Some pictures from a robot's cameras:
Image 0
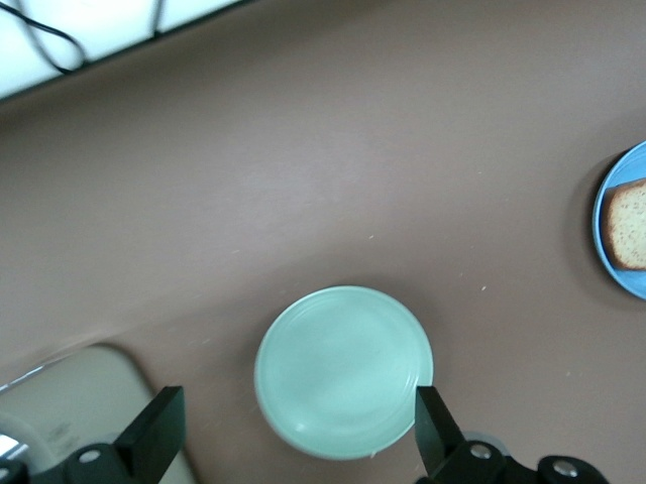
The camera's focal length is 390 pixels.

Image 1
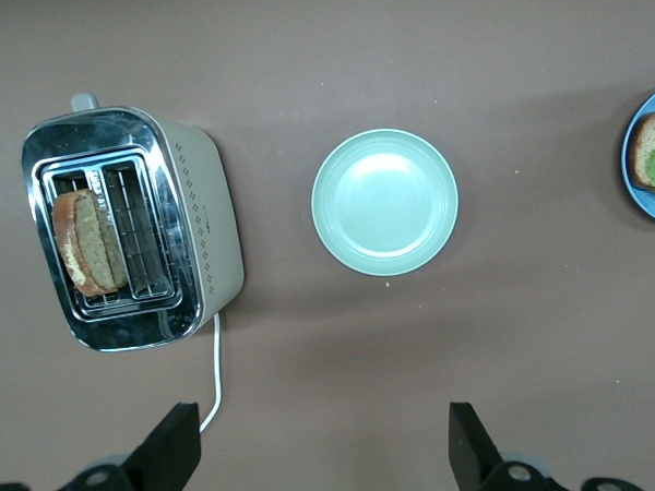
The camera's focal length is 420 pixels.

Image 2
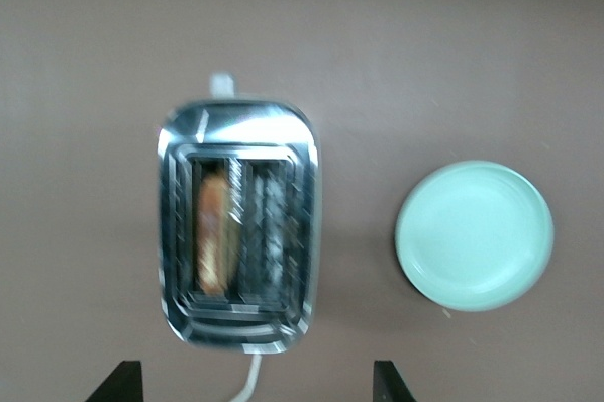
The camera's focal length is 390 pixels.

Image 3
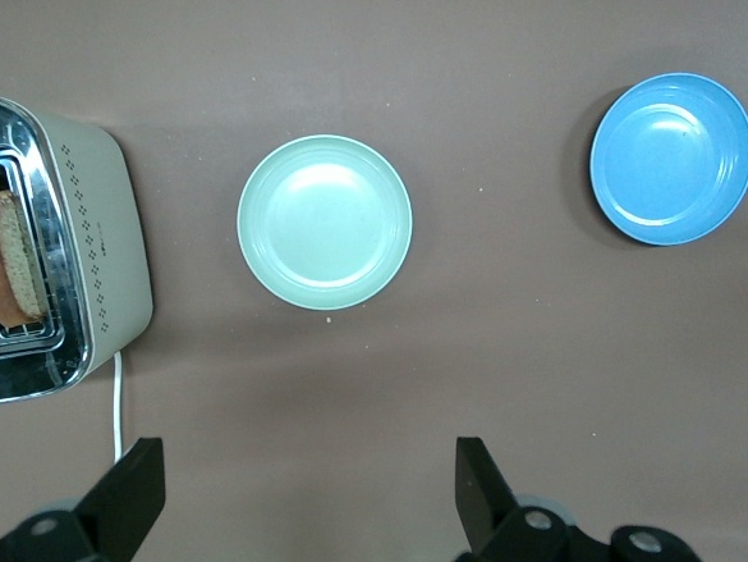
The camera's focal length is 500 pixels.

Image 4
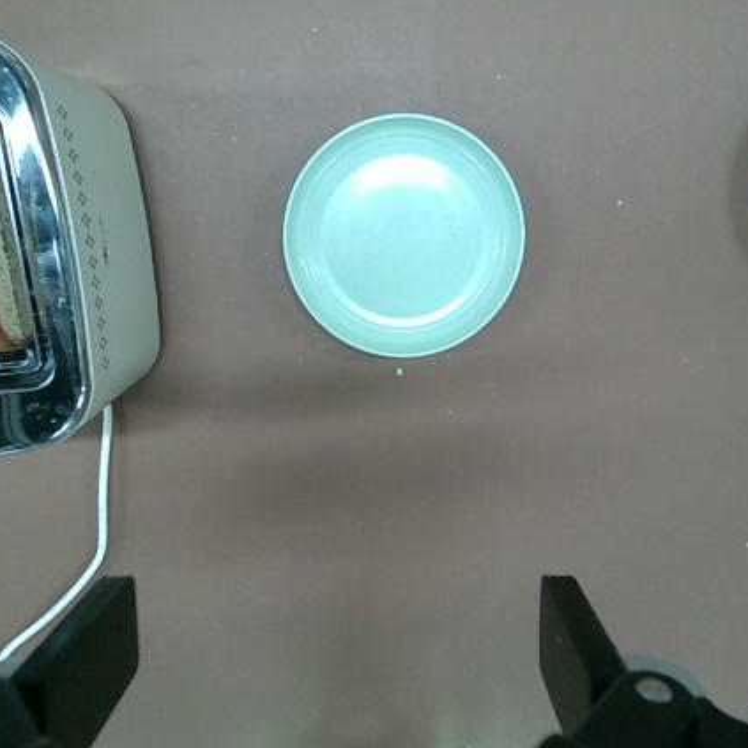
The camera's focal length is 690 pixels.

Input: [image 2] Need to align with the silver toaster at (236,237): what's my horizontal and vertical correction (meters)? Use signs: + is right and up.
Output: -0.035, 0.027
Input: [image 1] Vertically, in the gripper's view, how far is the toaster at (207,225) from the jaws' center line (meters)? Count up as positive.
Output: 0.064
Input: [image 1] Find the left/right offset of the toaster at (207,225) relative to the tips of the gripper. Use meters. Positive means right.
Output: -0.157
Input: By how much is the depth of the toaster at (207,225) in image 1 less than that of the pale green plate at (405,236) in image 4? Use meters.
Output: 0.095
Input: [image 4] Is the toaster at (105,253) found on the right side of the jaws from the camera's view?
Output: nope
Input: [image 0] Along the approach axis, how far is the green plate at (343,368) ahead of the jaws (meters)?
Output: 0.281
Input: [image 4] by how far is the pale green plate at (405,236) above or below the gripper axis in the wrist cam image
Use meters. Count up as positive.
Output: 0.106
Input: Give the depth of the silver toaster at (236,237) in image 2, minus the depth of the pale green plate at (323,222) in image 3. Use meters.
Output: -0.203
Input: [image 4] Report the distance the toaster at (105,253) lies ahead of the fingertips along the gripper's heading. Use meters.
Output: 0.300
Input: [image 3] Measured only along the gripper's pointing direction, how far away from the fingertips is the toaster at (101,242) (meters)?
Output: 0.298
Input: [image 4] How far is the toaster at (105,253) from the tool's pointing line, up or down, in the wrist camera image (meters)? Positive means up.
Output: 0.088
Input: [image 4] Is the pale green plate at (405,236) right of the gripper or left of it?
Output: right
